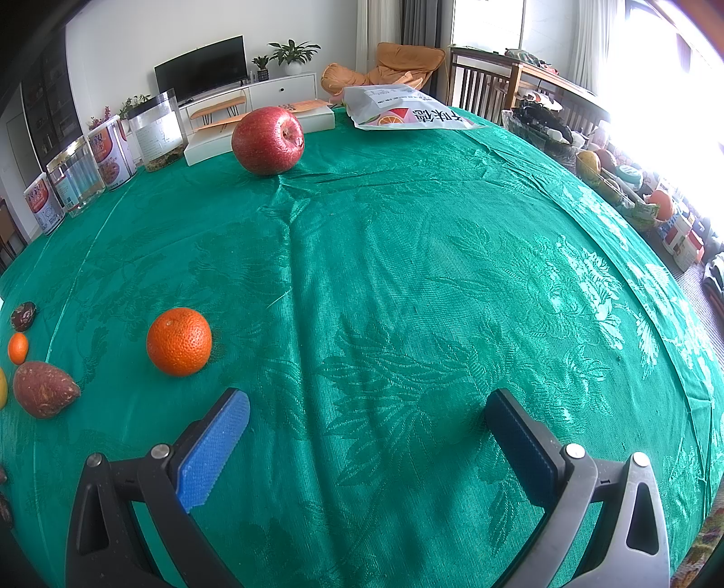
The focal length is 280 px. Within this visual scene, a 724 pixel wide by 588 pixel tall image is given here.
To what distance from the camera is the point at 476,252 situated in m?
0.166

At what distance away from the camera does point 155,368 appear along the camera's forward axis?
117 mm

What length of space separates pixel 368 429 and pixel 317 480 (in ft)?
0.096

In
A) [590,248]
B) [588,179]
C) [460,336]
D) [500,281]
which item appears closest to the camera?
[460,336]

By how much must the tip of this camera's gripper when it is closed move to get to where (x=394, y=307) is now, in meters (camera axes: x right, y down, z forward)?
(0.013, -0.039, 0.012)

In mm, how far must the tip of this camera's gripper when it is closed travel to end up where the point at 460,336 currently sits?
51

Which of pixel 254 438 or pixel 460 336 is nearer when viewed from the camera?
pixel 254 438

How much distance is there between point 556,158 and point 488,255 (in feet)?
1.727

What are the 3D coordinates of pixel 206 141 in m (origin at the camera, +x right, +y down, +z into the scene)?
(-0.205, -0.217, 0.264)

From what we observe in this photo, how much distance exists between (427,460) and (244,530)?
80 mm

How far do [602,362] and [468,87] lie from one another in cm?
213.2

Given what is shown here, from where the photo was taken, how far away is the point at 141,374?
11.4 cm

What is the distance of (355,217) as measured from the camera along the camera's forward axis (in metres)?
0.186

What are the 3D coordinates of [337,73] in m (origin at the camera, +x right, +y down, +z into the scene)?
(-0.191, -1.558, 1.327)

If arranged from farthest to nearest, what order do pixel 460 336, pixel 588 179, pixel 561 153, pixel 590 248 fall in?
pixel 561 153
pixel 588 179
pixel 590 248
pixel 460 336

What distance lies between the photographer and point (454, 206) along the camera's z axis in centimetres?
19.8

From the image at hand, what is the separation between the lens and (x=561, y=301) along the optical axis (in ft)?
0.472

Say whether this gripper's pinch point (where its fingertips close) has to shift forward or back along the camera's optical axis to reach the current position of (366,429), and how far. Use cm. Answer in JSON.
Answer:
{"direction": "back", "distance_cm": 2.4}

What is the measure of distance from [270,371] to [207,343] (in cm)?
3.3

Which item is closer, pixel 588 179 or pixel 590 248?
pixel 590 248

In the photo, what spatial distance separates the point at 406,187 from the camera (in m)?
0.212

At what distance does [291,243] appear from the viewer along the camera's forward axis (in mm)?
170

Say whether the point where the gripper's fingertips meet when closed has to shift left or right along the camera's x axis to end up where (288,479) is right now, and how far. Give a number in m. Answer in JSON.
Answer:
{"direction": "left", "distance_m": 0.032}

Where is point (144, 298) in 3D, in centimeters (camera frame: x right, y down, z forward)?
(-15.1, -0.9, 14.6)

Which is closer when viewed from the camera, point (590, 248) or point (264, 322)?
point (264, 322)

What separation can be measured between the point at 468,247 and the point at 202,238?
18.9 cm

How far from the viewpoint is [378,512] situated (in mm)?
85
